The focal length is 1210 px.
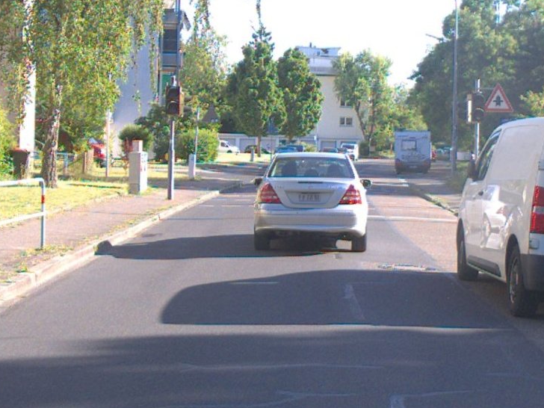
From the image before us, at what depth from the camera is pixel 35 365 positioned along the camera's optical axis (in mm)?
8614

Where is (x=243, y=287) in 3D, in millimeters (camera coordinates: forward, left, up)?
(13306, 312, -868)

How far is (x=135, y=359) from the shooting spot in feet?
28.7

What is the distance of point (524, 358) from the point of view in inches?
359

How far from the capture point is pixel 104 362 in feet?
28.4

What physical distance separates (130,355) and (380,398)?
7.82 feet

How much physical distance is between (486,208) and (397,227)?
10752 millimetres

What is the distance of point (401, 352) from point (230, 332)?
1.73 metres

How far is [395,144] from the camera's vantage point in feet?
248

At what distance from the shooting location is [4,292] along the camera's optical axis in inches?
481

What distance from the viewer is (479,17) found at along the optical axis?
73.1 m

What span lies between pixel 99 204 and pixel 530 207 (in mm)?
18187

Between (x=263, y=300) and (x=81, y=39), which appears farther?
(x=81, y=39)

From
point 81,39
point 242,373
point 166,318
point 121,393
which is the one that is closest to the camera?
point 121,393

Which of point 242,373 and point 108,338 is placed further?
point 108,338

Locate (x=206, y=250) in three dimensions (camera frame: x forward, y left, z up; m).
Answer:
(18.09, 0.97, -0.66)

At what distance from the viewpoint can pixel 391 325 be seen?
10480 mm

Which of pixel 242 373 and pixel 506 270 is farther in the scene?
pixel 506 270

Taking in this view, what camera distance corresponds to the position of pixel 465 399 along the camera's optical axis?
7538 millimetres

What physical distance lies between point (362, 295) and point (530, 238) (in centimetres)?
215

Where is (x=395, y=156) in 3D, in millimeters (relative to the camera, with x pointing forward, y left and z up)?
(75548, -7785, 2827)

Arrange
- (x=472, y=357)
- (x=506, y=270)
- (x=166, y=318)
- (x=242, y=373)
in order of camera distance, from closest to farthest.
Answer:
1. (x=242, y=373)
2. (x=472, y=357)
3. (x=166, y=318)
4. (x=506, y=270)

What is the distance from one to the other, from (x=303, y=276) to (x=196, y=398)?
7.00 m
